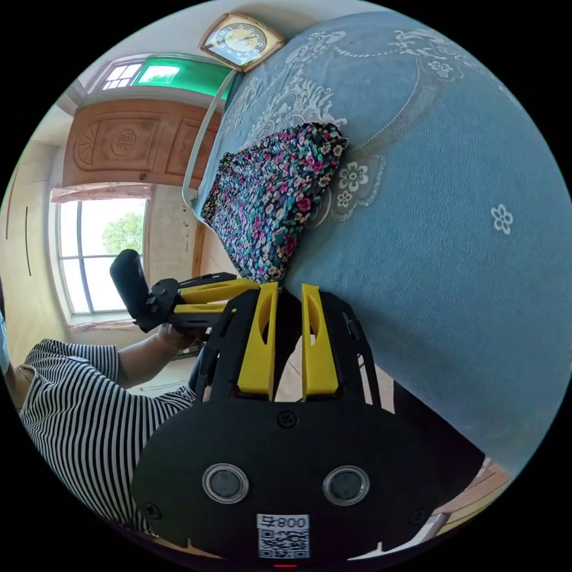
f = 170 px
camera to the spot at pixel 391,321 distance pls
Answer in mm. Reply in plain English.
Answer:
The camera is 131 millimetres from the spot at pixel 391,321.
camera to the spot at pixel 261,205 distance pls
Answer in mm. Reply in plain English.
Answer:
The camera is 218 millimetres from the spot at pixel 261,205.
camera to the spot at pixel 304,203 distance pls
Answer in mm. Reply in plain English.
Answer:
The camera is 175 millimetres from the spot at pixel 304,203.
